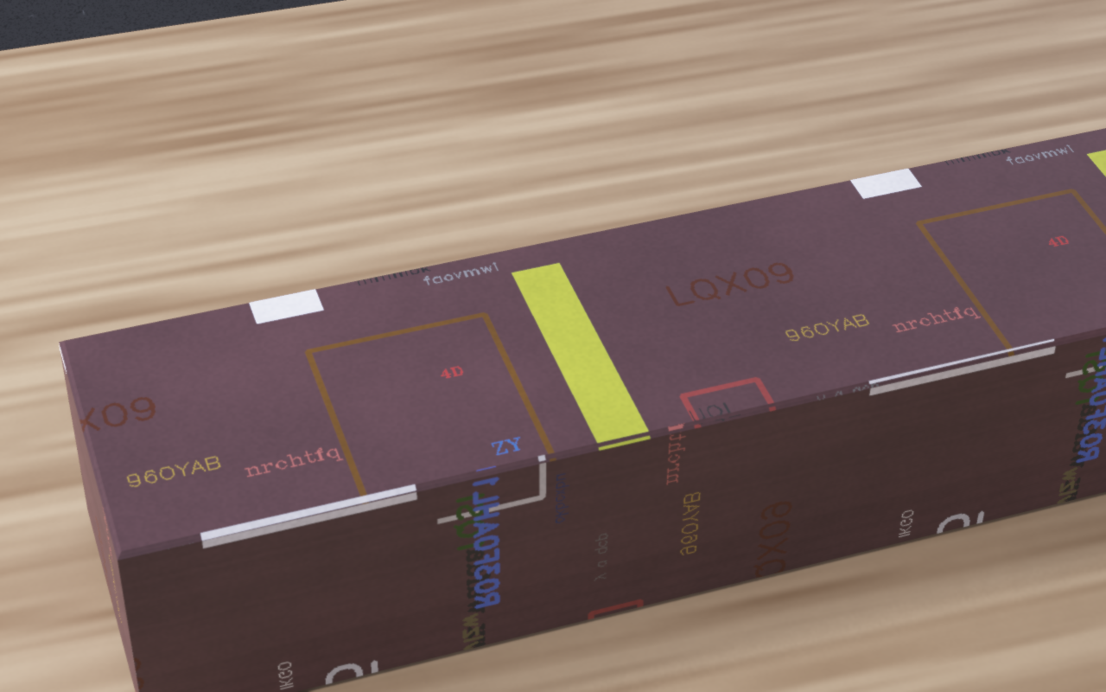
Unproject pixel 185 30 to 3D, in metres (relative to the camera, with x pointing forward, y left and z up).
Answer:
(0.489, 0.077, 0.066)

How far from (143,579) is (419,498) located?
0.133 ft

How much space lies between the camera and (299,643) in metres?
0.347

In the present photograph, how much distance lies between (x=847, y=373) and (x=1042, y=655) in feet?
0.179

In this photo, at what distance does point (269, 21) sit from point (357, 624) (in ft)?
0.600

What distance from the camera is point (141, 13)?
1596mm

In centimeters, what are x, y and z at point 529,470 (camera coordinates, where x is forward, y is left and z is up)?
(34.0, 0.3, -1.8)

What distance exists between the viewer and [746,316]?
36.4 cm

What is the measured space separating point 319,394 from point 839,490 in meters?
0.083

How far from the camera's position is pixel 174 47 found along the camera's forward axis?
48.4cm

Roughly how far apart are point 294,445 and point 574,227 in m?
0.115

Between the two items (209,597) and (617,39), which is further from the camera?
(617,39)

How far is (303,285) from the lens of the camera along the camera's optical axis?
42.7 cm

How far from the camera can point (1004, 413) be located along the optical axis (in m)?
0.367

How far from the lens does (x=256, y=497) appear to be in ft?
1.091

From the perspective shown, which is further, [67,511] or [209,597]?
[67,511]

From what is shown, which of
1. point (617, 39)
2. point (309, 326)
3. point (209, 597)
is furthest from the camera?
point (617, 39)

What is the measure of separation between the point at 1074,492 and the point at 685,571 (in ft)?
0.227

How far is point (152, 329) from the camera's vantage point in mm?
360

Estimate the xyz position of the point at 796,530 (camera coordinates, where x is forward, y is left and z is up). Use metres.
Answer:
(0.368, -0.038, -0.029)

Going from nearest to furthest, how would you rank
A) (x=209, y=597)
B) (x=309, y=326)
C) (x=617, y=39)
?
(x=209, y=597) → (x=309, y=326) → (x=617, y=39)

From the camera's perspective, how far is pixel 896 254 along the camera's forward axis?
1.231ft

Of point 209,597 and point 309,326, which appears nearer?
point 209,597
